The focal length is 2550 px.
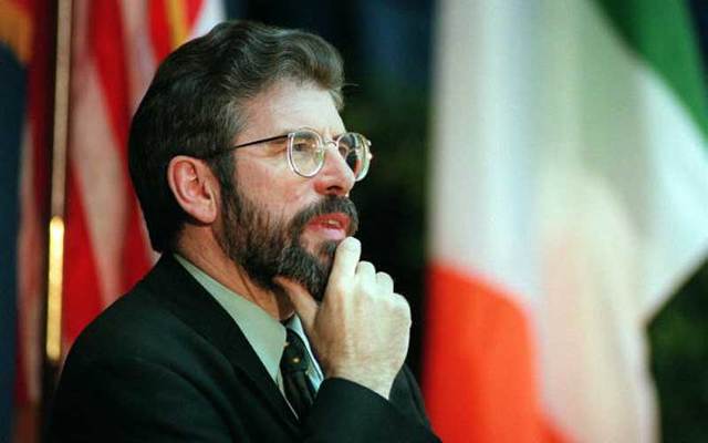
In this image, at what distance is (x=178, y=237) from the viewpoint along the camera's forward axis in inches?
203

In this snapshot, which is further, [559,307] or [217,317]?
[559,307]

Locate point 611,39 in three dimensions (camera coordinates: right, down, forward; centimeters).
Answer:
(80, -57, 793)

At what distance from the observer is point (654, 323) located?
9.41 meters

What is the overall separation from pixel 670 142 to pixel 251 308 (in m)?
3.06

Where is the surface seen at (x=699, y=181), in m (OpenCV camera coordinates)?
(1.06, -0.12, 7.84)

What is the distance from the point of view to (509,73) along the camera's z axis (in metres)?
7.77

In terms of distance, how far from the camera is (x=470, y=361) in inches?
294

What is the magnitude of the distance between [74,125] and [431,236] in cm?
114

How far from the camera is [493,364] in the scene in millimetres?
7469

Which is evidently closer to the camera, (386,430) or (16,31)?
(386,430)

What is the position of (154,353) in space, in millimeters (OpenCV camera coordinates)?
(-344, 228, 4395)

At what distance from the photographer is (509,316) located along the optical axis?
7.59m

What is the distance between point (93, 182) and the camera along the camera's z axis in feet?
24.8

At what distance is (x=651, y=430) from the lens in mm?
7504

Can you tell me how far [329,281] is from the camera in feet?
15.9

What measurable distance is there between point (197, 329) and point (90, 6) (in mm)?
3402

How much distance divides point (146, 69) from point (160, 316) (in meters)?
2.96

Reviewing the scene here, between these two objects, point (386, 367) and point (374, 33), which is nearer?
point (386, 367)

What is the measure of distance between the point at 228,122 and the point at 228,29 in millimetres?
215

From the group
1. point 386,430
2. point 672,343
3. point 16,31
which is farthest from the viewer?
point 672,343

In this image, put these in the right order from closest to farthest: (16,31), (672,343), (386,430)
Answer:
(386,430) < (16,31) < (672,343)

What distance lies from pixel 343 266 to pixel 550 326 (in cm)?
282
